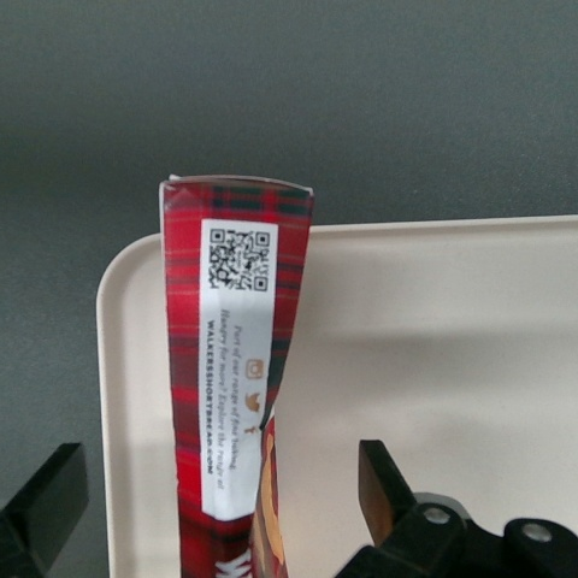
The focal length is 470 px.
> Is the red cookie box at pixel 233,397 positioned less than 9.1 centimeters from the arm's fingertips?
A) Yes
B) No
A) Yes
